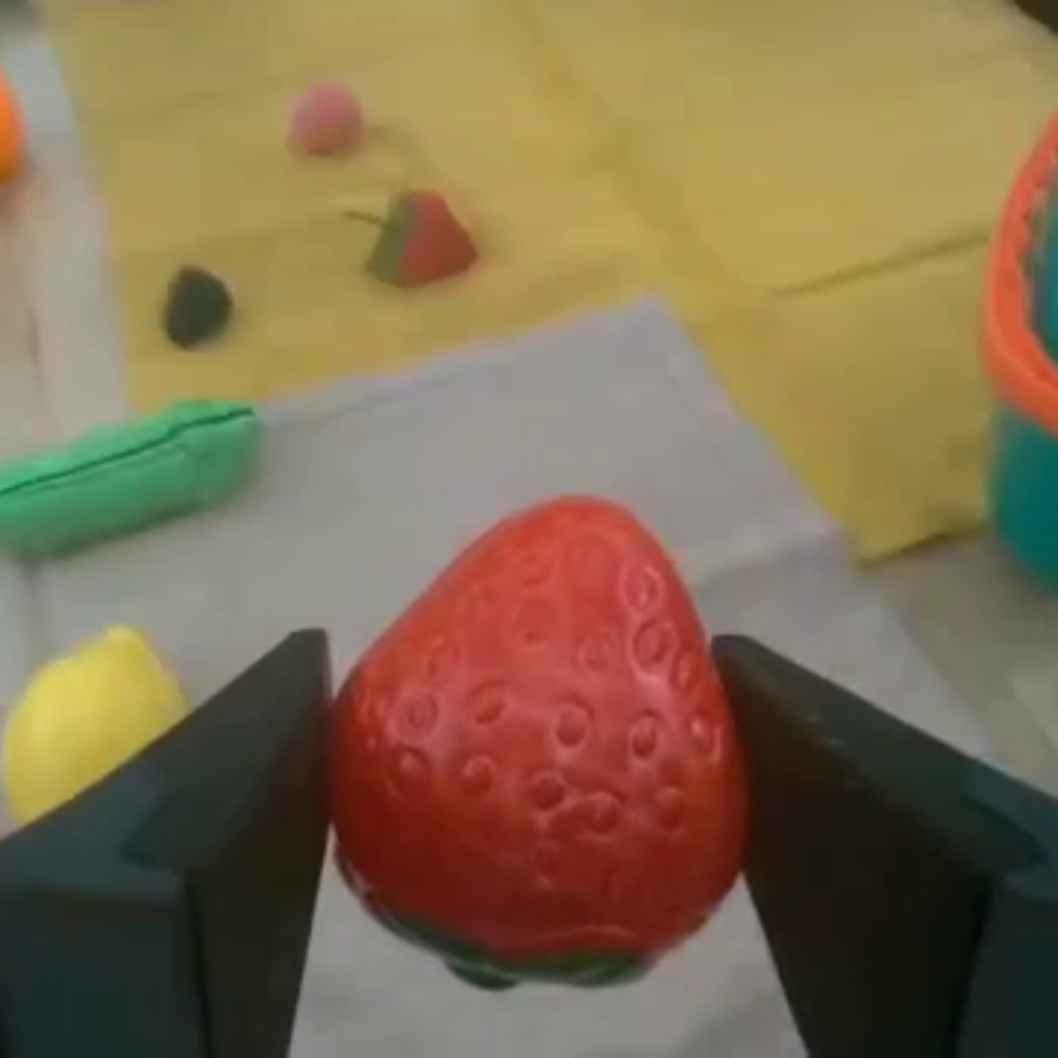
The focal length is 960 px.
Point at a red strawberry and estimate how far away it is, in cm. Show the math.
Position in the image: (530, 753)
Edge pixels: (461, 553), (595, 982)
Span in the image = √((595 − 461)² + (982 − 553)²) = 449 px
Actual span ≈ 4.4 cm
Distance = focal length × actual span ÷ span in the image = 960 × 4.4 ÷ 449 = 9.4 cm
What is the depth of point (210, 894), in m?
0.06
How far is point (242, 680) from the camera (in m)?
0.09
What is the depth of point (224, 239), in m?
0.38
